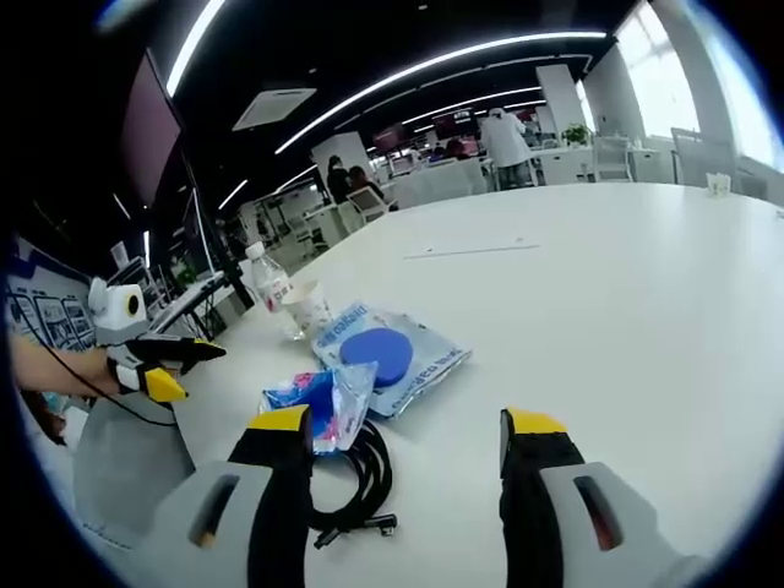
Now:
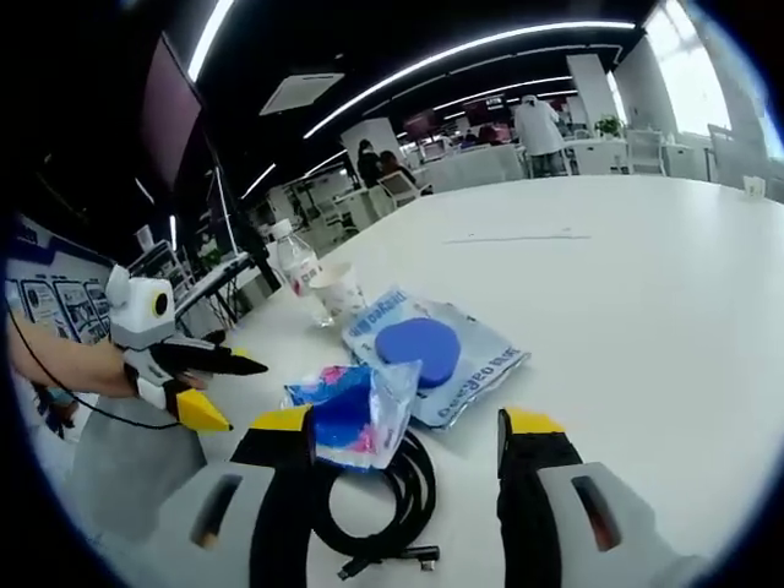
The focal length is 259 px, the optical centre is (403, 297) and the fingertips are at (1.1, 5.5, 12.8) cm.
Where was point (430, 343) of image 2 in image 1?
[386, 349]
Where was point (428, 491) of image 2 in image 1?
[384, 470]
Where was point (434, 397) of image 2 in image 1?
[389, 393]
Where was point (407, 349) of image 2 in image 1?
[366, 355]
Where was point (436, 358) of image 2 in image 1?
[391, 361]
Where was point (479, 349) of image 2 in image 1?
[428, 352]
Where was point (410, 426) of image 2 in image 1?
[368, 417]
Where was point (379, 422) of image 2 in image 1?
[340, 412]
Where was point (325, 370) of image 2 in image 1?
[297, 377]
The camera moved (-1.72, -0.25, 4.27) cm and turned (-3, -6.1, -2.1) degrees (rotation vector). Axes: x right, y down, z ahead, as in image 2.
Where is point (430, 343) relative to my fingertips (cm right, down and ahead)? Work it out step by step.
Match in image 1: (386, 349)
Lens distortion: small
With the camera's turn undone = (386, 349) rotated by (3, 6.1, 2.1) degrees = (412, 335)
Parallax in x = 412 - 430 = -18 px
Pixels from centre = 412 - 403 = 9 px
Depth = (focal length * move right - pixels from centre * move ahead) / parallax = (259 * (-1.72) - 9 * 4.27) / (-18) = (-445.48 - 38.43) / (-18) = -483.91 / (-18) = 26.9 cm
Right of the camera = (x - centre x) * depth / focal length = (430 - 403) * 26.9 / 259 = 2.8 cm
Down from the camera = (y - centre y) * depth / focal length = (343 - 297) * 26.9 / 259 = 4.8 cm
Offset = (right, down, depth) - fingertips = (2.8, 4.8, 26.9) - (1.1, 5.5, 12.8) = (1.7, -0.7, 14.1) cm
Would the fingertips close on that exact spot? no
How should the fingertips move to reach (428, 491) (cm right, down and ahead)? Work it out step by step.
Match in image 1: (384, 470)
Lens distortion: too large to triangulate
Depth by eye ~ 13.4 cm
Right of the camera ~ 1.6 cm
Down from the camera ~ 12.7 cm
Offset = (right, down, depth) - fingertips = (1.6, 12.7, 13.4) - (1.1, 5.5, 12.8) = (0.5, 7.2, 0.6) cm
Would the fingertips close on that exact spot? no
